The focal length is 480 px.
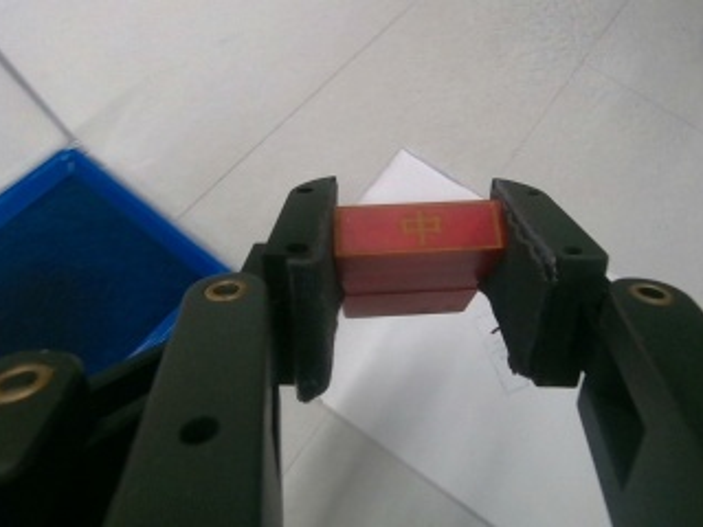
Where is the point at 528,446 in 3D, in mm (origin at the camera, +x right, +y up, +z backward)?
(61, -63, -161)

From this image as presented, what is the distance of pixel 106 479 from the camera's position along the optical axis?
2.60 inches

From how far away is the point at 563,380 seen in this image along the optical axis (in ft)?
0.289

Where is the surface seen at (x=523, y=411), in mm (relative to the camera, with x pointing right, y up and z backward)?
(61, -53, -165)

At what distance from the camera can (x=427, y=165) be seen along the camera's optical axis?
0.208 metres

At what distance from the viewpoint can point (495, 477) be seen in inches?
6.13

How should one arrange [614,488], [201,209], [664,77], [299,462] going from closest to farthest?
1. [614,488]
2. [299,462]
3. [201,209]
4. [664,77]

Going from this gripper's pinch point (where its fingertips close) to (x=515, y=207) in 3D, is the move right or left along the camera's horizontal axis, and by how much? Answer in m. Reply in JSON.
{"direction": "right", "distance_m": 0.022}

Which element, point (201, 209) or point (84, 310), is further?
point (201, 209)

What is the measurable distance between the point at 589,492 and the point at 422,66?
198mm

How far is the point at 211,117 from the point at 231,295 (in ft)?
0.512

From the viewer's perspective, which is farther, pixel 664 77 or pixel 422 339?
pixel 664 77

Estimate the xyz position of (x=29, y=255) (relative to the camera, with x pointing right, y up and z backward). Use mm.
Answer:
(-108, 3, -166)

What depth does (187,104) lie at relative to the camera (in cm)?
21.5

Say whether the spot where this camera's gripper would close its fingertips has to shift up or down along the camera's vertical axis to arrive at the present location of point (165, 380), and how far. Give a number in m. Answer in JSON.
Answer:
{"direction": "down", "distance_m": 0.019}

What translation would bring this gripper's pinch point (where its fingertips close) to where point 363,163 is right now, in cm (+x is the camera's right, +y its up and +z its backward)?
(-0.6, 3.9, -10.0)

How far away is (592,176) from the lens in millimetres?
213

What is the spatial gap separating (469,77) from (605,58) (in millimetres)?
82

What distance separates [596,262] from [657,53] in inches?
9.71

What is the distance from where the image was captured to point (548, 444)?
16.1 cm

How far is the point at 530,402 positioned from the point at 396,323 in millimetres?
56

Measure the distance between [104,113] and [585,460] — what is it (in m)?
0.235

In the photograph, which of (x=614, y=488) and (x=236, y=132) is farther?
(x=236, y=132)

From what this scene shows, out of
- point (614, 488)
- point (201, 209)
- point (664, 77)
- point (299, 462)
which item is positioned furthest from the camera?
point (664, 77)

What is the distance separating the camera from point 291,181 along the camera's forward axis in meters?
0.201

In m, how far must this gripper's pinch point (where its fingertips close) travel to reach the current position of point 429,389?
0.079

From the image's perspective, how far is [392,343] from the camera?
17.3 cm
